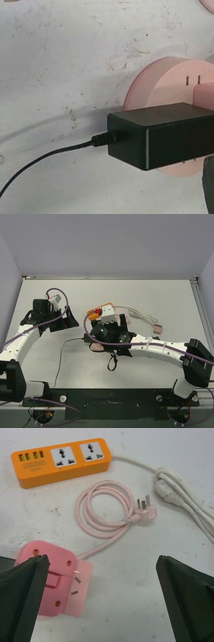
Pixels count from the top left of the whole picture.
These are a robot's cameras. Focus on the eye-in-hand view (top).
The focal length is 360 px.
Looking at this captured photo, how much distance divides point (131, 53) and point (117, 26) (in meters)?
0.026

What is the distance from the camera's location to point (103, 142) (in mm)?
248

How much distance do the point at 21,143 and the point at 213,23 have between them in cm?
20.5

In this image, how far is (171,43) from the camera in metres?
0.311

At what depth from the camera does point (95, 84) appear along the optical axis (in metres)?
0.280

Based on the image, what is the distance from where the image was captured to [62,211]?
283 mm

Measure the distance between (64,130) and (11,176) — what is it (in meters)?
0.052

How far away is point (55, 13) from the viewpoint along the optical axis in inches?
10.03

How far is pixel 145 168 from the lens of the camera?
0.744ft

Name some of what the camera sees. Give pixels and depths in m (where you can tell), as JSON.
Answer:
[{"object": "black plug", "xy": [165, 135], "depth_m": 0.229}, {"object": "thin black cord", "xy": [43, 157]}]

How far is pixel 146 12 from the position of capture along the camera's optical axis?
0.293 metres

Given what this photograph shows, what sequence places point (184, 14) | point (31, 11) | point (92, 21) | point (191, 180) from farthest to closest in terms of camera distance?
point (191, 180)
point (184, 14)
point (92, 21)
point (31, 11)

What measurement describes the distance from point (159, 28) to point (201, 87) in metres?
0.062

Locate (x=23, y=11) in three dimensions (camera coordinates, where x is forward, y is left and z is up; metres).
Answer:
(0.243, 0.056, 0.065)

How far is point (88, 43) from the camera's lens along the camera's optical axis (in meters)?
0.271

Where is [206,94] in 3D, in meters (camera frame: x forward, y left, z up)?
(0.276, -0.078, 0.010)

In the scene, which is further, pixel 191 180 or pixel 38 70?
pixel 191 180

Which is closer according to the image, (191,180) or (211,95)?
(211,95)
